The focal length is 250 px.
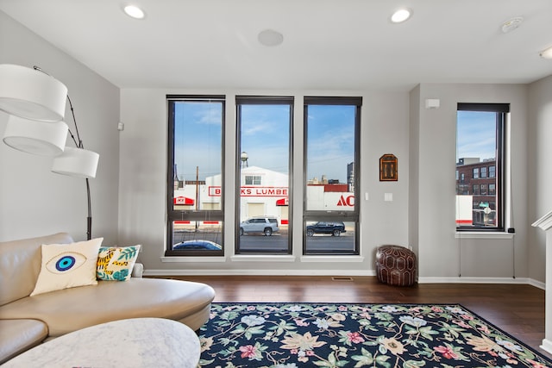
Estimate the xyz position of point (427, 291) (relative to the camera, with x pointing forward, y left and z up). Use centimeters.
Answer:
(297, -183, -130)

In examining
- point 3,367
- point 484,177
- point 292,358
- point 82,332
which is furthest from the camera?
point 484,177

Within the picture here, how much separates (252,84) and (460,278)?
3.81m

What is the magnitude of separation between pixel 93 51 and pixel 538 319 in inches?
203

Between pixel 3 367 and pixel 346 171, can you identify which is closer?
pixel 3 367

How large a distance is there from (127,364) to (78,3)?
251cm

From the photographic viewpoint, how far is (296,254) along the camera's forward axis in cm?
354

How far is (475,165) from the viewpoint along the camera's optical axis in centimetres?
341

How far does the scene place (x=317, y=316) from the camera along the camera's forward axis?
2346 mm

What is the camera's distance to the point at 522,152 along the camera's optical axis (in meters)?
3.29

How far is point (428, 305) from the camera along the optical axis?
2594 millimetres

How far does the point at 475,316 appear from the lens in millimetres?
2379

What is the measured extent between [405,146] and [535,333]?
7.70ft

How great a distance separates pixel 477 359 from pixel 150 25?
3701mm

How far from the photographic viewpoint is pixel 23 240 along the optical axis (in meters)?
2.04

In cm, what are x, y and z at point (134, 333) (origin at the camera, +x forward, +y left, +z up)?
(134, 77, -82)

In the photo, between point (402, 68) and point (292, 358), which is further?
point (402, 68)

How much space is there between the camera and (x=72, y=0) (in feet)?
6.16

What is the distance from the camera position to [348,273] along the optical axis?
352cm

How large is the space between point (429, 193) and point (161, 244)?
375 centimetres

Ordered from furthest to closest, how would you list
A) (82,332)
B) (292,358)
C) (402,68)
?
(402,68), (292,358), (82,332)

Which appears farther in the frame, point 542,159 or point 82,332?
point 542,159

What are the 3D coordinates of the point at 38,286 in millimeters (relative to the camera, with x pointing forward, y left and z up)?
(1902, 1838, -794)
